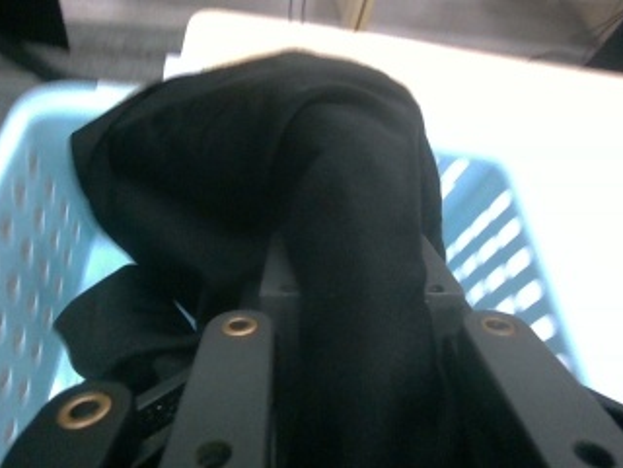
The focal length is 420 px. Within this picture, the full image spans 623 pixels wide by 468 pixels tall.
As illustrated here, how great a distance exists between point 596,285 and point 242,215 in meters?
0.26

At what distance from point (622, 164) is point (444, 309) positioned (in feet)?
1.14

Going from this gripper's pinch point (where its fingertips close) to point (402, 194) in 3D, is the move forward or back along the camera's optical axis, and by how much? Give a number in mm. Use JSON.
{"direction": "back", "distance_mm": 29}

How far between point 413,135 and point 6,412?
0.16 meters

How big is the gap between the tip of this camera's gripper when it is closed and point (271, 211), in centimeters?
2.4

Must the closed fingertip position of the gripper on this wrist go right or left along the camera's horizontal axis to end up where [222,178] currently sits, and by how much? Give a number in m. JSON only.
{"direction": "left", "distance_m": 0.030}

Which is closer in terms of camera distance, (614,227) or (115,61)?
(614,227)

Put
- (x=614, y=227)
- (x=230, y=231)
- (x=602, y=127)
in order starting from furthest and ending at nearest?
(x=602, y=127) > (x=614, y=227) > (x=230, y=231)

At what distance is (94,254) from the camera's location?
21.4 cm

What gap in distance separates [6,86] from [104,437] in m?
1.39

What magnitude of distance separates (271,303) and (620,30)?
1766 millimetres

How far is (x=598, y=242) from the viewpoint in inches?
11.34

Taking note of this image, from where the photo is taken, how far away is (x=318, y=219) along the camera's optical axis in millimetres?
84

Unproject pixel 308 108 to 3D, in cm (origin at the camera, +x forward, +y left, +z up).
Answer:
(9.0, 0.1, 2.7)

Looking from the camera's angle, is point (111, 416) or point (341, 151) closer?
point (111, 416)

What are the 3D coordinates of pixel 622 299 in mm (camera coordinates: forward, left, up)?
(267, -195, -41)

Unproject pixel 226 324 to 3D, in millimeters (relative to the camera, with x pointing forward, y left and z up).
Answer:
(71, 14, -15)

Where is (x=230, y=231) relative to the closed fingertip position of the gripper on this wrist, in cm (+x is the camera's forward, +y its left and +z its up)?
(0.5, 3.0, 0.8)

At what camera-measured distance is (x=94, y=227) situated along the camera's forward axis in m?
0.21

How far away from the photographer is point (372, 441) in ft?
0.21

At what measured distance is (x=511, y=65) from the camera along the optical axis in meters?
0.42

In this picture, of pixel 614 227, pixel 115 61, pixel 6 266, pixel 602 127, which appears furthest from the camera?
pixel 115 61

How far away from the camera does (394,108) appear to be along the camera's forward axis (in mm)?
92

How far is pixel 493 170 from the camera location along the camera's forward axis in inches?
7.71

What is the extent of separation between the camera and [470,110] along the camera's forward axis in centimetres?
33.6

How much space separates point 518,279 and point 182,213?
13.9cm

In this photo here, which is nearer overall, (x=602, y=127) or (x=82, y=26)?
(x=602, y=127)
